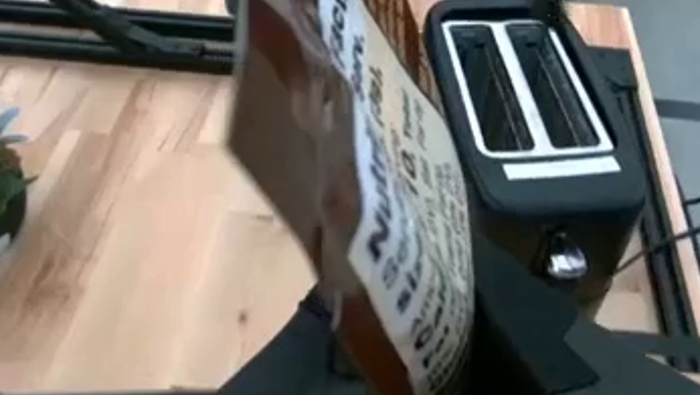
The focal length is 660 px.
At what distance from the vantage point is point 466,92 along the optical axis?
0.451 meters

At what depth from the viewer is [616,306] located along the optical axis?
1.689 feet

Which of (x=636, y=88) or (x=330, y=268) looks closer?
(x=330, y=268)

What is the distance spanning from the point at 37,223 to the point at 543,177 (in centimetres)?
42.1

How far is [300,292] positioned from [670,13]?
2001mm

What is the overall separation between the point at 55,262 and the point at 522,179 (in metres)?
0.380

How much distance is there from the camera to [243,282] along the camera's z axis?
0.535m

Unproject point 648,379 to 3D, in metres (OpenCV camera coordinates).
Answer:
(0.028, 0.017, 0.062)

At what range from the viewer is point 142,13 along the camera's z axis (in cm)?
71.9

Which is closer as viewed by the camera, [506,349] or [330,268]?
[330,268]

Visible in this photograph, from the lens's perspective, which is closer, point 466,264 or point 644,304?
point 466,264

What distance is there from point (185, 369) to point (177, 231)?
0.124m

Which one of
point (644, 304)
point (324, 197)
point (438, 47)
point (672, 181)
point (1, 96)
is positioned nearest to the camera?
point (324, 197)

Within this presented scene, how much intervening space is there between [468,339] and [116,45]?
26.51 inches

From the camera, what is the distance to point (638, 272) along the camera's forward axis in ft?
1.748

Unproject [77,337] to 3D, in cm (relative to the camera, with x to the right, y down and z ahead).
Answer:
(-20.4, 10.4, 50.4)

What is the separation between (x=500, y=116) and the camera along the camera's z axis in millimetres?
443

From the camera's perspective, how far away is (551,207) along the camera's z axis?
0.394 meters

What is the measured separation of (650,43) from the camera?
1.974 meters

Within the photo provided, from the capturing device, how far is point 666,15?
6.804 ft

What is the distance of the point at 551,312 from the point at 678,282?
0.503 meters

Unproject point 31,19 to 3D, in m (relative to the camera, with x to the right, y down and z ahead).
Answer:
(-0.355, -0.199, 0.719)

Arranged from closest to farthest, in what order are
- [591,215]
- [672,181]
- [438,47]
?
[591,215] < [438,47] < [672,181]
